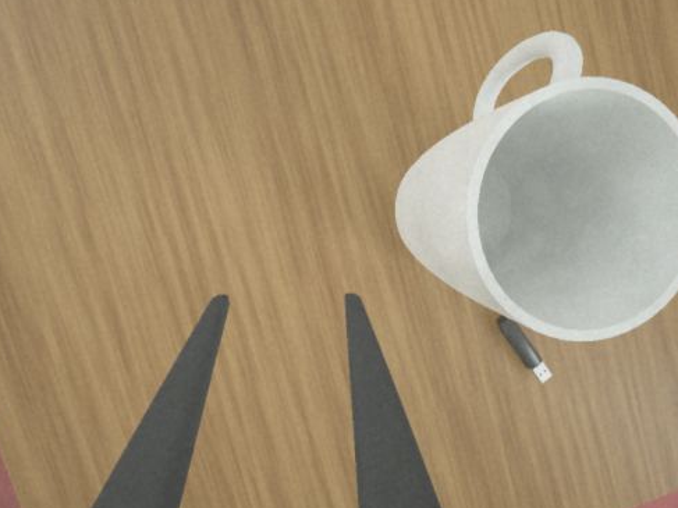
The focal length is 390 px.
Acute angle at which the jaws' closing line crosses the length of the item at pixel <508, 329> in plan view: 54°
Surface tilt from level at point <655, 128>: 90°
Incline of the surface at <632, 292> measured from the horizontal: 90°
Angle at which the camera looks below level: 78°
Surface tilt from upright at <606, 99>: 0°
